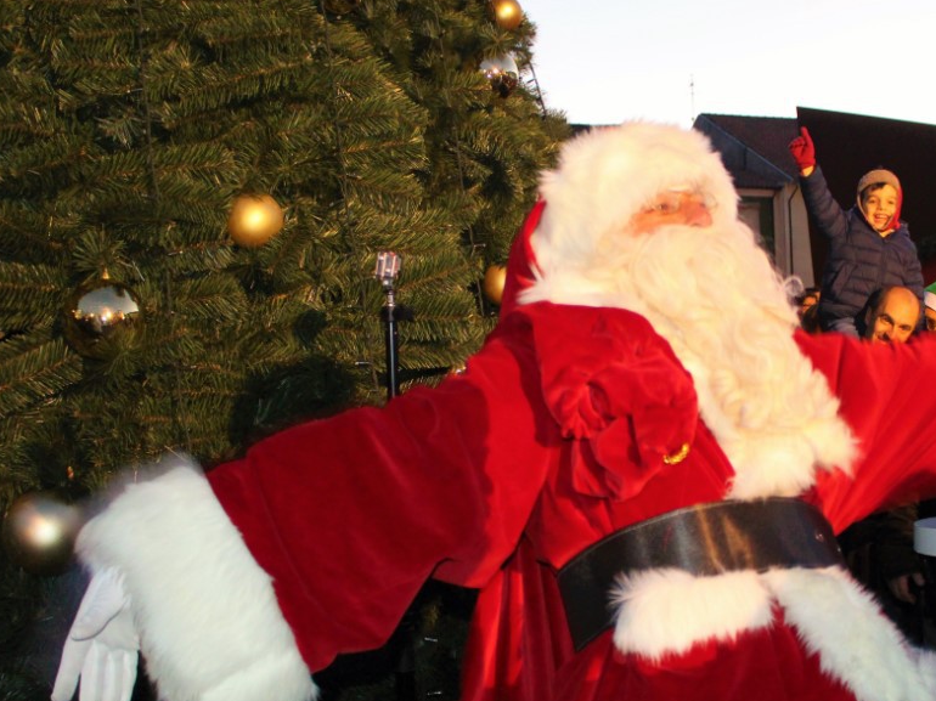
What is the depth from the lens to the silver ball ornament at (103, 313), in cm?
303.7
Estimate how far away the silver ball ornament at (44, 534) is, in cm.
297.9
